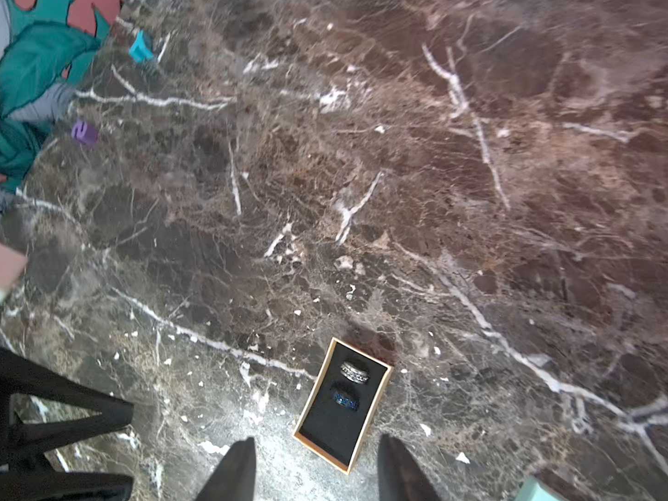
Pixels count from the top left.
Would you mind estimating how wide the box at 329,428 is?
Approximately 4.9 cm
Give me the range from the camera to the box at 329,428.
Approximately 23.6 cm
